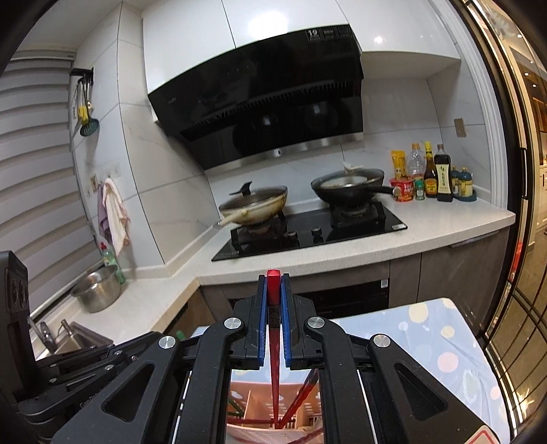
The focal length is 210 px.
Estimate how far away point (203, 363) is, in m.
0.06
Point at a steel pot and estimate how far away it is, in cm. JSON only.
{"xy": [253, 207], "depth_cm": 82.0}
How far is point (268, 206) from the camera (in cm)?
84.2
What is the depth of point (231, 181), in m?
1.20
